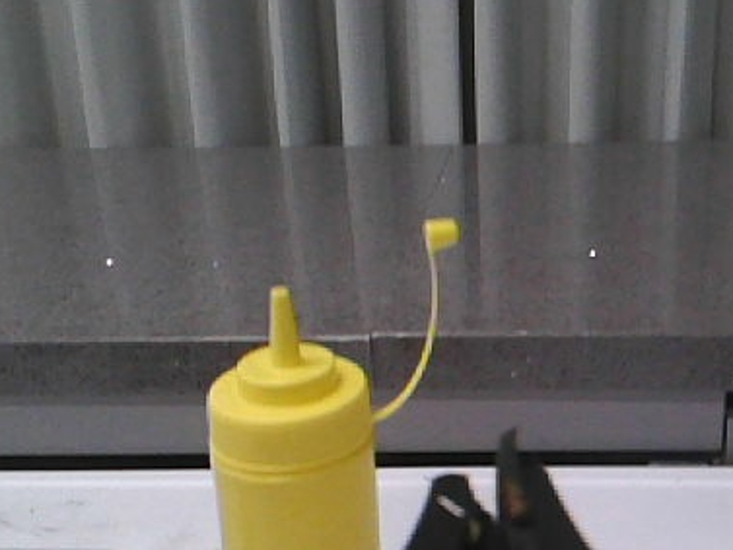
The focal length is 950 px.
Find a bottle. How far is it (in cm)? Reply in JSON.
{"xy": [292, 420], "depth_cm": 34.6}
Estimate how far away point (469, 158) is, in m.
1.111
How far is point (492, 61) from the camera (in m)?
1.173
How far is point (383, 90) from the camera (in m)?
1.207
